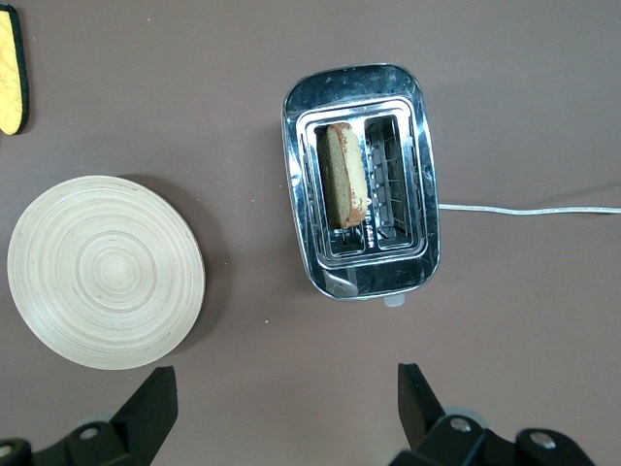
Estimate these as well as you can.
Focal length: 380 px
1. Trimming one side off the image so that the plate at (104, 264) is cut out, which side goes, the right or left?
Left
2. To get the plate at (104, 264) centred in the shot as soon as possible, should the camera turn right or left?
Left
